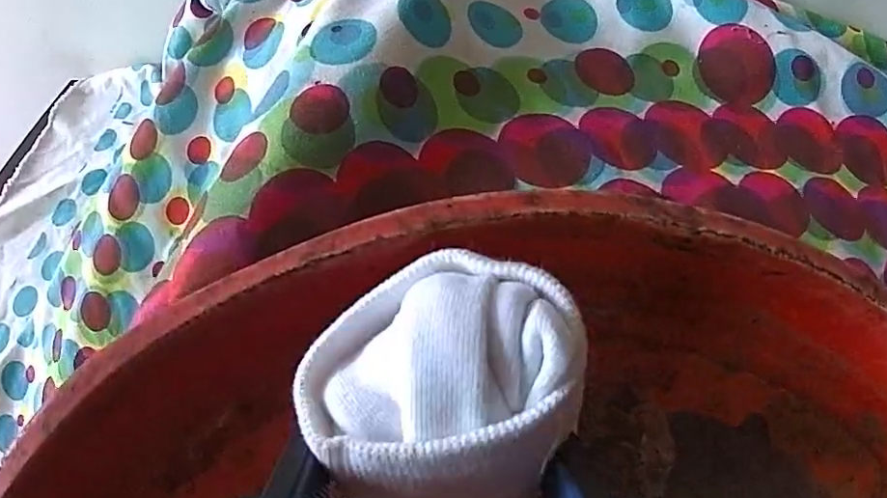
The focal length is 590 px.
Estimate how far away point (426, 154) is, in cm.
19.7
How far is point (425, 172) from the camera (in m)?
0.195
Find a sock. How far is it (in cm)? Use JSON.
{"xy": [442, 384], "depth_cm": 10.0}
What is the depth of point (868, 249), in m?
0.179
